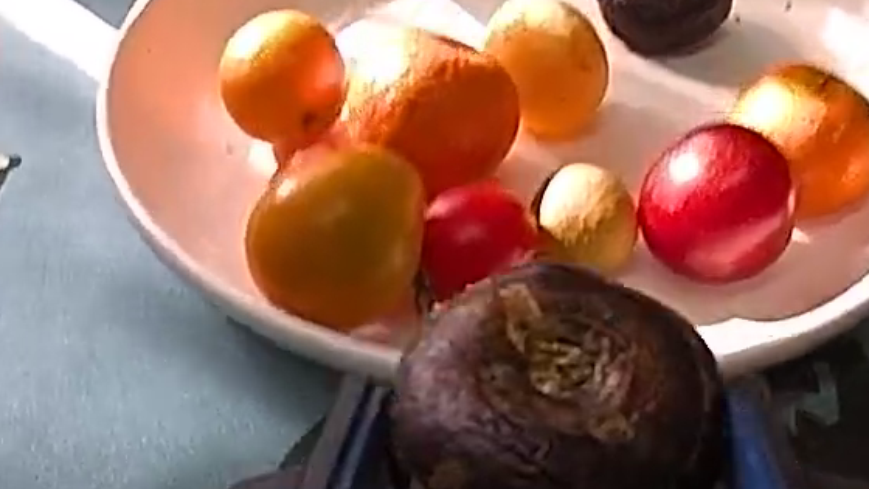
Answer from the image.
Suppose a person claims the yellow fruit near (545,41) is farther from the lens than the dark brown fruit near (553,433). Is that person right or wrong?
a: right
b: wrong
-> a
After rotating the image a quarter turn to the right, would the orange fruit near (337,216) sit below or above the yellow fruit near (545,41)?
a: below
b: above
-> b
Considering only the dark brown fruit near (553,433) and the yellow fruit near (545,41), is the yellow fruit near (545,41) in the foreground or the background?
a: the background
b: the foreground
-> a
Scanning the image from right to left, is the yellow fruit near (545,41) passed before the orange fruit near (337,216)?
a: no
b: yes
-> b
